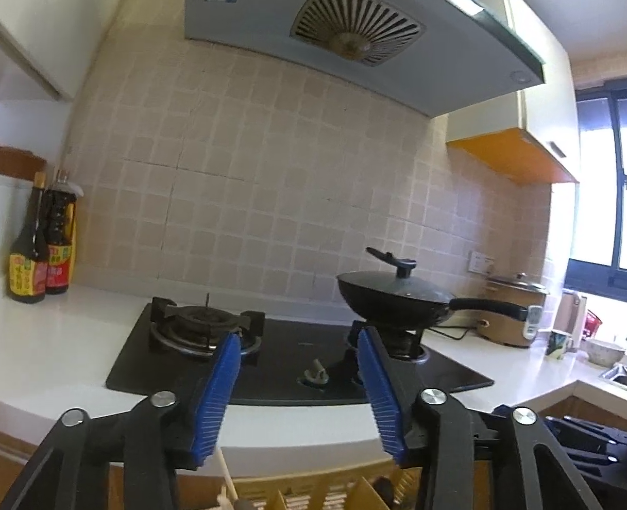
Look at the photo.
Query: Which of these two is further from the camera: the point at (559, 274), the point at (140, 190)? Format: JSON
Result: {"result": "point at (559, 274)"}
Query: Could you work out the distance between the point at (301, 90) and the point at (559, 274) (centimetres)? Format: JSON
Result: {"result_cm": 139.7}
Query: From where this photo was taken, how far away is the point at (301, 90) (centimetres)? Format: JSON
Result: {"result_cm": 88.4}
